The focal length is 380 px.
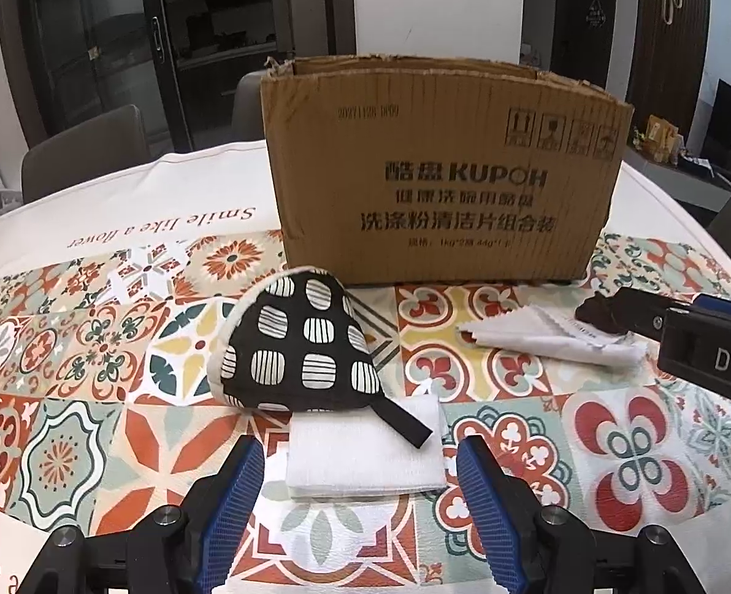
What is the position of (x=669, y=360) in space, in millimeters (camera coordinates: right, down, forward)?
(88, 15, 82)

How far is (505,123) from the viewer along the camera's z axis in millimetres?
191

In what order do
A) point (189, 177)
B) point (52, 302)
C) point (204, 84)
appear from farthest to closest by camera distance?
point (204, 84) → point (189, 177) → point (52, 302)

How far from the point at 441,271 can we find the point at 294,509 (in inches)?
7.21

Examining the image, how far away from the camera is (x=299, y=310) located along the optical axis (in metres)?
0.199

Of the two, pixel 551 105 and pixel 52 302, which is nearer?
pixel 551 105

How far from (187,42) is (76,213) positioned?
11.546 ft

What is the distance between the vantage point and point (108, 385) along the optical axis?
216 mm

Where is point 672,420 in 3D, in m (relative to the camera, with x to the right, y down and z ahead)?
(0.206, 0.073, 0.180)

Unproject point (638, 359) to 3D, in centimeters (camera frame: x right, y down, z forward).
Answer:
(18.1, 3.5, 19.9)

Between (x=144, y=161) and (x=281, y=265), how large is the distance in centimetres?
51.9

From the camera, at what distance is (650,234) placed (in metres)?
0.351

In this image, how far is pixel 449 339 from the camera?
236mm

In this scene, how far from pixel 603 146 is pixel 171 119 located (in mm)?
1630

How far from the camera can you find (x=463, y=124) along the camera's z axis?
7.58 inches

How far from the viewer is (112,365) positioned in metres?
0.230

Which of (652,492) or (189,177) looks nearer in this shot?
(652,492)

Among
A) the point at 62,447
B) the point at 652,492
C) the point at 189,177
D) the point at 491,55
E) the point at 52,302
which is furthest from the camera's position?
the point at 491,55

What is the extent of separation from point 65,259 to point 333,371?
1.326 feet

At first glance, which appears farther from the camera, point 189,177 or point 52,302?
point 189,177

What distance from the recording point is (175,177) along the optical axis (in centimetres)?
48.6

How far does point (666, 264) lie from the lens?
0.308 m

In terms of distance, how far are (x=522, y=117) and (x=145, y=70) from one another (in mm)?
1656
